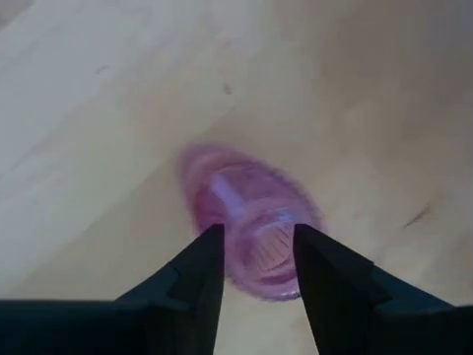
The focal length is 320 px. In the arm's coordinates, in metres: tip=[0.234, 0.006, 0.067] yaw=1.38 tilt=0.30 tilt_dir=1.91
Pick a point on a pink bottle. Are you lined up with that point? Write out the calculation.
Pink bottle: pixel (241, 178)
Where the gripper would land: (216, 193)
Offset right in the image ≈ 0.015 m
Offset up in the image ≈ 0.007 m
Image right, in the arm's axes = (cos(yaw), sin(yaw)) = (cos(1.38), sin(1.38)) = (0.190, 0.982)
Image up, in the arm's axes = (-sin(yaw), cos(yaw)) = (-0.982, 0.190)
Move = offset right × image right + offset up × image up = 0.015 × (0.190, 0.982) + 0.007 × (-0.982, 0.190) = (-0.004, 0.016) m
Target = tip + move = (0.234, 0.006) + (-0.004, 0.016) = (0.230, 0.022) m
Distance to move = √((-0.004)² + 0.016²) = 0.016 m
Lined up (within 0.02 m)? 0.016 < 0.02, so yes
